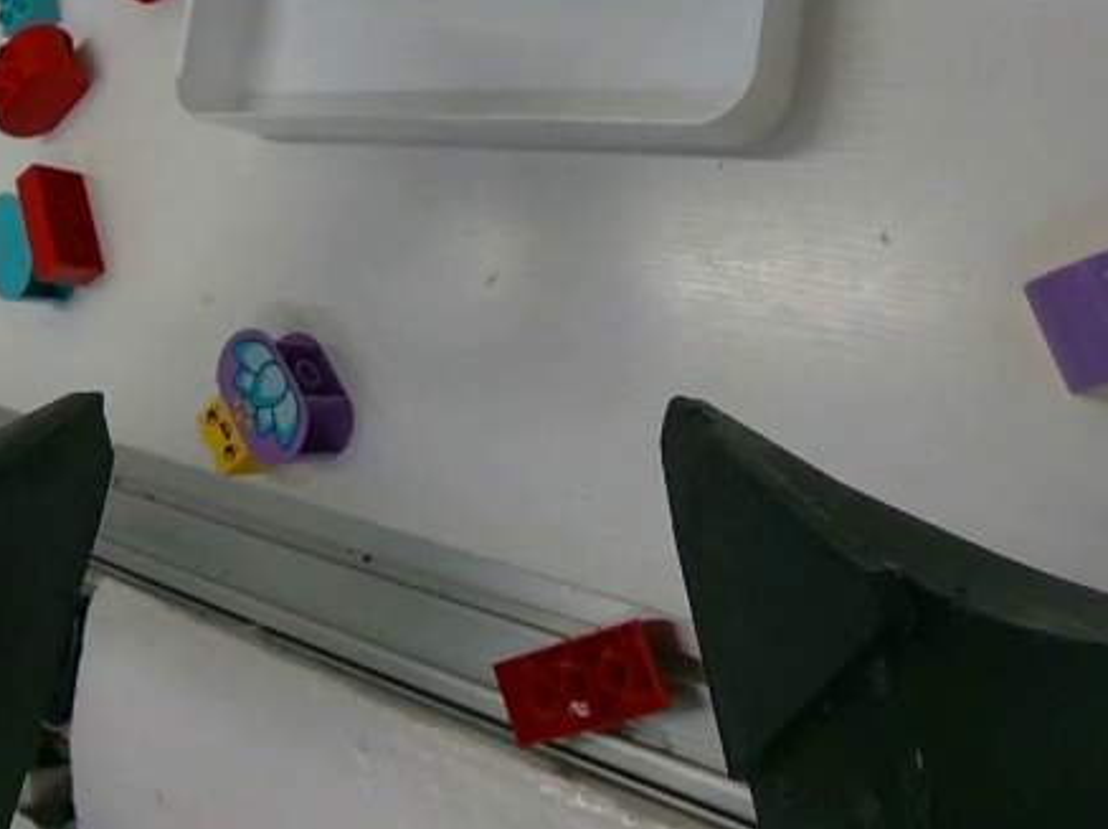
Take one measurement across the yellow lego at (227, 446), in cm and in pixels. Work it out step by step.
Physical size ≈ 3.5 cm
Edge pixels: (203, 408), (244, 473)
Size in the image = √((244 - 203)² + (473 - 408)²) = 77 px
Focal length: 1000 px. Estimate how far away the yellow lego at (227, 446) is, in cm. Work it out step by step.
Distance from the camera = focal length × physical size / size in the image = 1000 × 3.5 / 77 = 45.5 cm
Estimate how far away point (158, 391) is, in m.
0.511
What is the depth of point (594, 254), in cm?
37.2
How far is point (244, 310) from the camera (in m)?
0.478
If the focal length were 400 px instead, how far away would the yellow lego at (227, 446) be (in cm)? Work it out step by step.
Distance from the camera = focal length × physical size / size in the image = 400 × 3.5 / 77 = 18.2 cm
